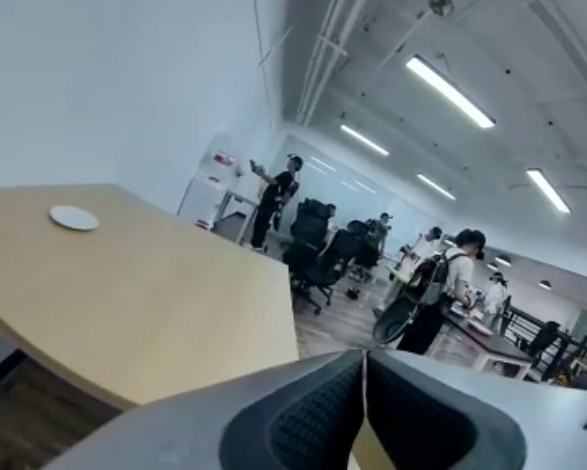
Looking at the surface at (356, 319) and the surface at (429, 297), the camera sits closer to the surface at (429, 297).
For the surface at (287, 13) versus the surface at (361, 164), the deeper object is the surface at (361, 164).
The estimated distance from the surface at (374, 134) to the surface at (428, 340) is 4.18 m.
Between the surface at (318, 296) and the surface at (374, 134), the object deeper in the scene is the surface at (374, 134).
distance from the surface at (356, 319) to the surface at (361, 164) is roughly 3.15 m
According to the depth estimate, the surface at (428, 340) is 1.58 m from the camera.
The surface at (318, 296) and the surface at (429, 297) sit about 1.78 m from each other.
